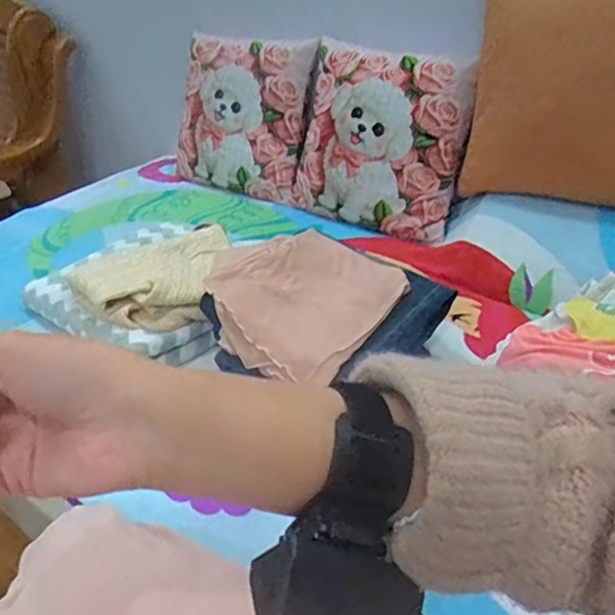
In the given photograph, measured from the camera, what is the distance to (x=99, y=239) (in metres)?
1.20

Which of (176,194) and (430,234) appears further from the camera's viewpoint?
(176,194)

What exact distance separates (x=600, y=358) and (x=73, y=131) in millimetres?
1593

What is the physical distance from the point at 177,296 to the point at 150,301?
1.53 inches

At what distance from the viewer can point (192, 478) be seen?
0.23 meters

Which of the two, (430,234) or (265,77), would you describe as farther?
(265,77)

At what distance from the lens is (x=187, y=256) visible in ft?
3.03

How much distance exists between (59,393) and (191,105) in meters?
1.23

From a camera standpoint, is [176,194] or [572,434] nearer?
[572,434]

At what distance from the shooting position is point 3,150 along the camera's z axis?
1652 mm

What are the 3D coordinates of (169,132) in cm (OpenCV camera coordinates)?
(-43.0, -54.6, 179.8)

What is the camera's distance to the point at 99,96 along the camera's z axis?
5.649 ft

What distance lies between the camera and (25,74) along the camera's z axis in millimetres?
1604

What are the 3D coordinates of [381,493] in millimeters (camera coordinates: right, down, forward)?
(31, 77, 240)

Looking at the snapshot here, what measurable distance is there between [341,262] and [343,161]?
0.38 metres

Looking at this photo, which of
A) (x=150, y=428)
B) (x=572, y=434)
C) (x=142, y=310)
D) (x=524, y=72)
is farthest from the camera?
(x=524, y=72)

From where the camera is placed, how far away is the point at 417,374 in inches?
9.79

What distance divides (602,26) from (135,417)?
2.531ft

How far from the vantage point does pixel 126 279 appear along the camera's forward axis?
0.87 metres

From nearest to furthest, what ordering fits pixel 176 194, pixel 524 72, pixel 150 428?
pixel 150 428
pixel 524 72
pixel 176 194

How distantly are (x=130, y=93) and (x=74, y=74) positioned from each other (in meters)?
0.17

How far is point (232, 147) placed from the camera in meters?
1.28

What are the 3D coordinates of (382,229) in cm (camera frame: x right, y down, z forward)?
(14.5, -15.1, 112.2)
